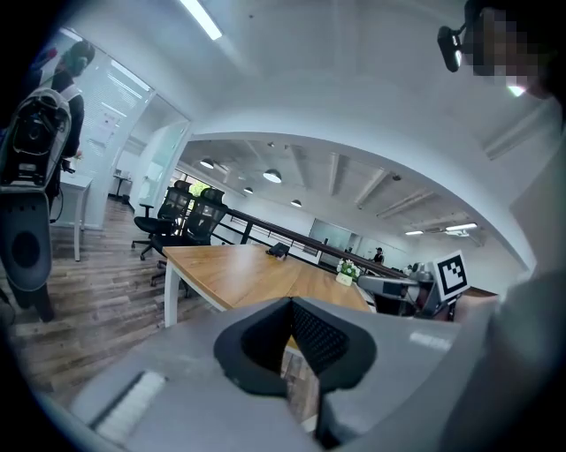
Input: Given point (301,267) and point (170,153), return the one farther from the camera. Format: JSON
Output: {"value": "point (170,153)"}
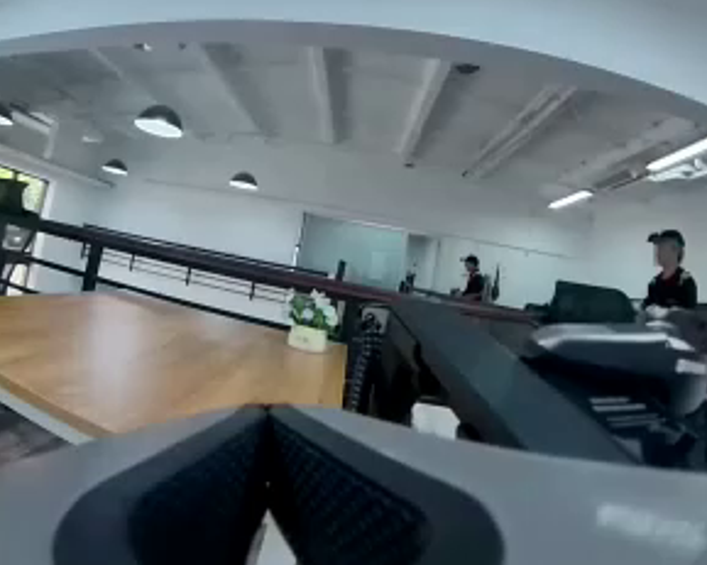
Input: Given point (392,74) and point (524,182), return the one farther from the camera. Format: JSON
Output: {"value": "point (524,182)"}
